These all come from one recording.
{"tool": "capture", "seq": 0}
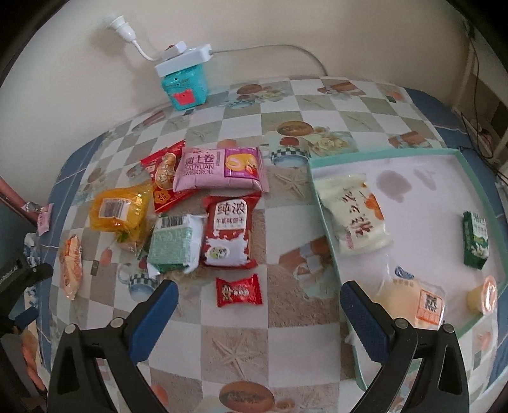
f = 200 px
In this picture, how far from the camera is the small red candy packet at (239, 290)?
16.4 cm
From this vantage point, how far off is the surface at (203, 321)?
16.7 cm
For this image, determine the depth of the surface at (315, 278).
17.0 cm
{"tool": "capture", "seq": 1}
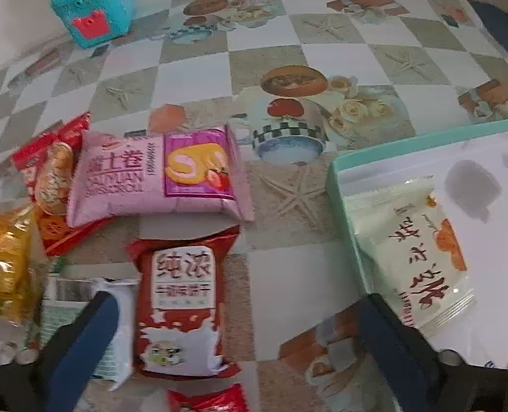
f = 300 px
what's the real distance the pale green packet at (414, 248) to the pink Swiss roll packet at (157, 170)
13.9 cm
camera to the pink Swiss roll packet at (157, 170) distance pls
14.9 cm
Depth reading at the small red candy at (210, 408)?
12.1 cm
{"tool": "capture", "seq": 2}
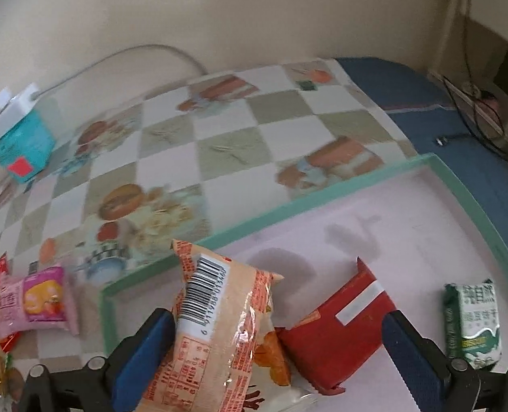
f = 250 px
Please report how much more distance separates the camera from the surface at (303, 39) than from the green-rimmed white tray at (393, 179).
14.2 cm
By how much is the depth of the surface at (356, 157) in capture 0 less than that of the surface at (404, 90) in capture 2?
10.1 cm
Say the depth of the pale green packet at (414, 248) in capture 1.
13.8 cm
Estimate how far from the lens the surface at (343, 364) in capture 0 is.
13.0 cm
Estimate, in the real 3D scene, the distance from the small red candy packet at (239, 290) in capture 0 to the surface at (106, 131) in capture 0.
61.0 cm
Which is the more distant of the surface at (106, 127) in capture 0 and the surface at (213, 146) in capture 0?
The surface at (106, 127) in capture 0
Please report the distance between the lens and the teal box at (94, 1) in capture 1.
22.5 cm
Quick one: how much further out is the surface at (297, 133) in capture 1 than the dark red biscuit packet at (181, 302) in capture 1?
6.5 cm
